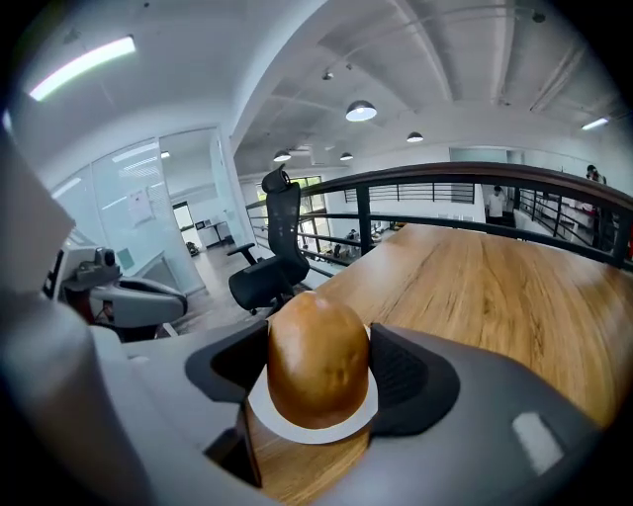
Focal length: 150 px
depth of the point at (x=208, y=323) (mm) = 1223
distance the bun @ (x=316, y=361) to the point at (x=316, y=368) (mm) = 3
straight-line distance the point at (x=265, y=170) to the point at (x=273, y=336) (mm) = 6070
